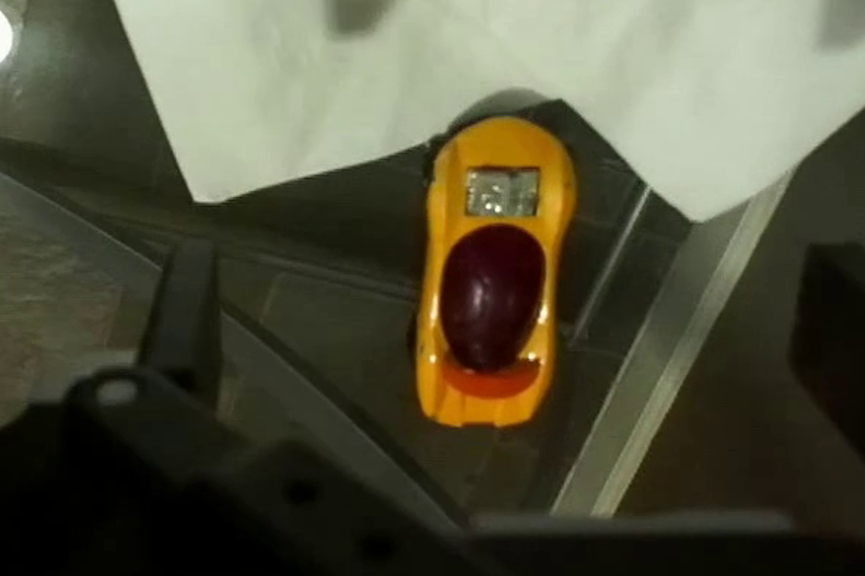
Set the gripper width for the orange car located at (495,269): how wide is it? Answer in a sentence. The width of the orange car located at (495,269) is 0.027 meters.
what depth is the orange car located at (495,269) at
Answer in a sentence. The picture puts the orange car located at (495,269) at a depth of 0.223 meters.
